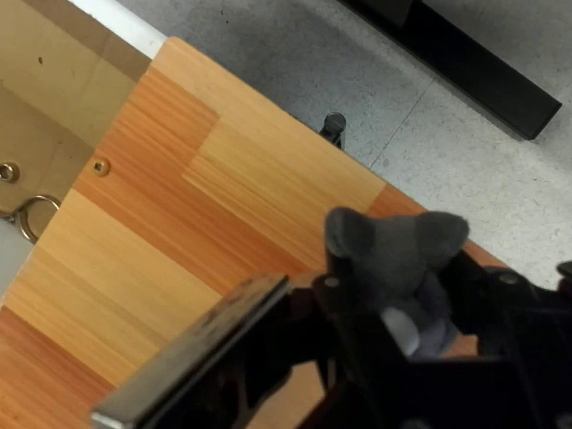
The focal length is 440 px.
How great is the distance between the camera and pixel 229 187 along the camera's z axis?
181 millimetres

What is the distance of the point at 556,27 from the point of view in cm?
69.1

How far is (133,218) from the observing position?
0.615ft

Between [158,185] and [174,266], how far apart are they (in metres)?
0.034

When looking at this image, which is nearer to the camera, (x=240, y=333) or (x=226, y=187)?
(x=240, y=333)

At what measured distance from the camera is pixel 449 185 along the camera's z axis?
2.404 ft

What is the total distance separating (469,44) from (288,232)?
0.658 meters

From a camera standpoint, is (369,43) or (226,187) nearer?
(226,187)

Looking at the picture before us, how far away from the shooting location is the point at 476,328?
0.095 m

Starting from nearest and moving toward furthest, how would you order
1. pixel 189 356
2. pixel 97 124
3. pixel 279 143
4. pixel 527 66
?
pixel 189 356 → pixel 279 143 → pixel 97 124 → pixel 527 66

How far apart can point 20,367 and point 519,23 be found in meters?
0.807

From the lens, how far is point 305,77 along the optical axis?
0.763 metres

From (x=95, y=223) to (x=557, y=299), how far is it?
17.2 centimetres

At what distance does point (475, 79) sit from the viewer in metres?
0.694

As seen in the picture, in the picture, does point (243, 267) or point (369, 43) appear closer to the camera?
point (243, 267)

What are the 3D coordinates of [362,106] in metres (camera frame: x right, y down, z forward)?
(0.133, -0.187, 0.750)

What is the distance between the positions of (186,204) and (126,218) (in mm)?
27

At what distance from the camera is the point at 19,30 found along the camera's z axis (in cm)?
28.9

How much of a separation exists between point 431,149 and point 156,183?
635mm

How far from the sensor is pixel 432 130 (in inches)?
28.86

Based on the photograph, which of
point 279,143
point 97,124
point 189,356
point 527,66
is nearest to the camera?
point 189,356

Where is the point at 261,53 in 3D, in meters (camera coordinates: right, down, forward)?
(-0.043, -0.282, 0.774)

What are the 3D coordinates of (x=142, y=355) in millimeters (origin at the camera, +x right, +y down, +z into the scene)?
(-60, 60, 190)
